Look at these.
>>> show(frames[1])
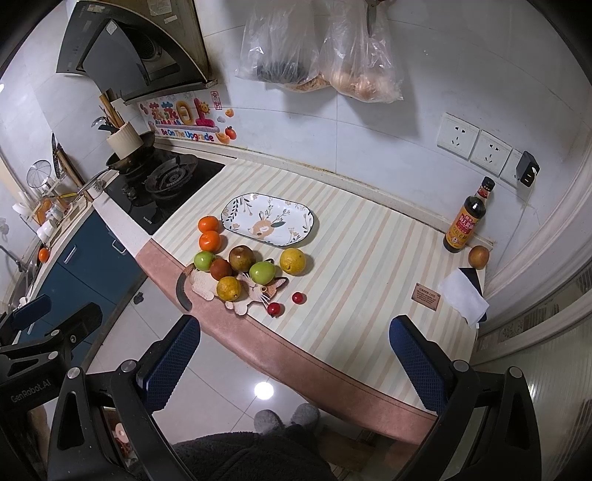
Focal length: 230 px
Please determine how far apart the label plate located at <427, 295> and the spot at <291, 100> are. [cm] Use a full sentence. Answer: A string stretched from the label plate located at <427, 295> to the spot at <291, 100> would measure 63.6 cm.
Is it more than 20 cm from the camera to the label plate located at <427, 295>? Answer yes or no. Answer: yes
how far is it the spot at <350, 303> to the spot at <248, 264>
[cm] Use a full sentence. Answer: The segment joining the spot at <350, 303> and the spot at <248, 264> has a length of 25.7 cm.
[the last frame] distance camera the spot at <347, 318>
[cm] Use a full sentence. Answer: The camera sees the spot at <347, 318> at a depth of 48.6 cm.
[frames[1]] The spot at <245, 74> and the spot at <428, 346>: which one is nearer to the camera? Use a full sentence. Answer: The spot at <245, 74> and the spot at <428, 346> differ in depth, and the closer of them is the spot at <428, 346>.
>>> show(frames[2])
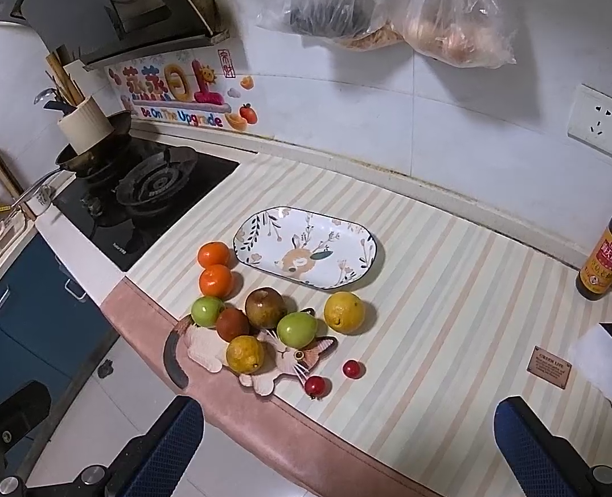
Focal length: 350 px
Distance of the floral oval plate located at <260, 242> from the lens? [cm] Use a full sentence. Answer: The scene depth at the floral oval plate located at <260, 242> is 69.4 cm.
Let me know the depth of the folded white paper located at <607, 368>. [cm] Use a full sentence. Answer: The estimated depth of the folded white paper located at <607, 368> from the camera is 38.4 cm.
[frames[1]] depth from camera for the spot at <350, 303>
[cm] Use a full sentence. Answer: The spot at <350, 303> has a depth from the camera of 50.4 cm.
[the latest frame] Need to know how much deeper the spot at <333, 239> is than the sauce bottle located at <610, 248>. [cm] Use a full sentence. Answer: How much farther the spot at <333, 239> is than the sauce bottle located at <610, 248> from the camera: 26.0 cm.
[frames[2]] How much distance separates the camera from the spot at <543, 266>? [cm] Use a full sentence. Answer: Along the camera's viewing axis, the spot at <543, 266> is 55.1 cm out.
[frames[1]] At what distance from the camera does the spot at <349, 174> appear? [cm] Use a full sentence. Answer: The camera is separated from the spot at <349, 174> by 66.6 cm.
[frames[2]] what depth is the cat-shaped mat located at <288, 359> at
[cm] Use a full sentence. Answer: The range from the camera to the cat-shaped mat located at <288, 359> is 52.6 cm.
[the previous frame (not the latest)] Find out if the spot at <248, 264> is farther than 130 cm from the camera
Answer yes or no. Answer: no
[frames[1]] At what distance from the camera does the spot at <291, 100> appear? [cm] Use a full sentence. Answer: The spot at <291, 100> lies at roughly 54.9 cm from the camera.
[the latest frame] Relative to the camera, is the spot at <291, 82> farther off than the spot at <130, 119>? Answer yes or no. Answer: no
